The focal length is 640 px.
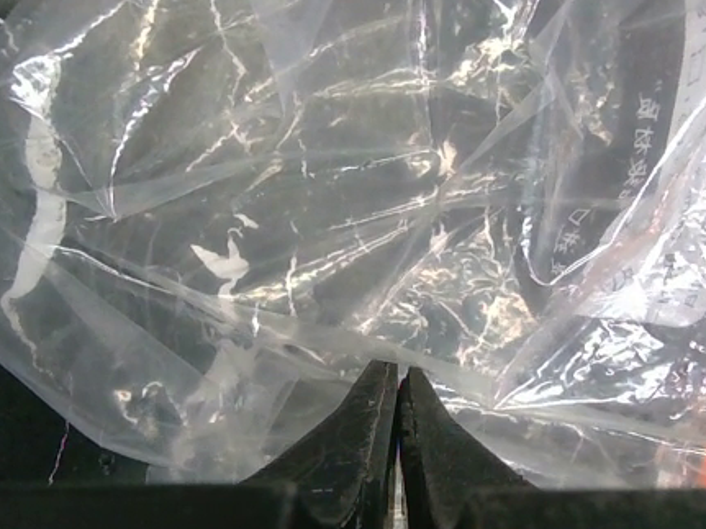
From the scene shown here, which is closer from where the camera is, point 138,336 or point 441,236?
point 138,336

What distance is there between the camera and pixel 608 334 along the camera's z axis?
199 mm

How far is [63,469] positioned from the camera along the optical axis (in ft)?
0.465

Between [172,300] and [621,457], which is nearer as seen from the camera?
[172,300]

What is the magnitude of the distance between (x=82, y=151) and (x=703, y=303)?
19.8 centimetres

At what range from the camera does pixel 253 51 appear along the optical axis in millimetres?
138

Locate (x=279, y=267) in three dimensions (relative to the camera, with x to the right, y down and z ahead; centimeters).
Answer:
(-1.7, 0.1, 15.3)

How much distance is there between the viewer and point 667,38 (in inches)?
7.38

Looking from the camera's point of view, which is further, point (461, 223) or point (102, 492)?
point (461, 223)

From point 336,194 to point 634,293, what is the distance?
4.28 inches

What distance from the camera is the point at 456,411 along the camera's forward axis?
0.607 feet

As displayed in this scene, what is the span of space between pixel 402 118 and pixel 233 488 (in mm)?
133

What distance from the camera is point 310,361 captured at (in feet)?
0.533

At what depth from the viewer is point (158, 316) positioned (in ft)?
0.469

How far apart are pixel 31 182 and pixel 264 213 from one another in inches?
1.82

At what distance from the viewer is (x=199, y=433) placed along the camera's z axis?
0.154m

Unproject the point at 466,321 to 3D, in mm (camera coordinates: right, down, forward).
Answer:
(33, 17, 182)

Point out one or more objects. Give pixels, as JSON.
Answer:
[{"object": "clear zip-top bag", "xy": [367, 177]}]
